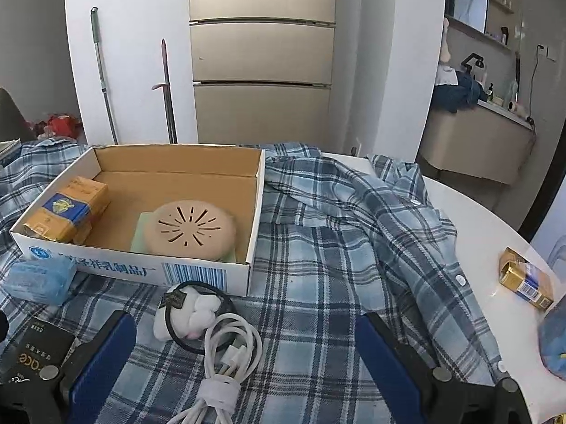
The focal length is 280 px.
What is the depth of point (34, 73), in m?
2.030
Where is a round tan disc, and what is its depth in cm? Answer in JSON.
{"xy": [189, 229], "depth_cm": 24.1}
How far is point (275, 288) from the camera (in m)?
0.225
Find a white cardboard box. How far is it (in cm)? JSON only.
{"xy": [198, 271], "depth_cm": 20.1}
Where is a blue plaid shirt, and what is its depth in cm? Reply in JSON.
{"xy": [341, 249], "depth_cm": 25.7}
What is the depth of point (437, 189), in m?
0.352
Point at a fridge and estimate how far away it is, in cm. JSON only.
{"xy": [262, 43], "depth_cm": 83.1}
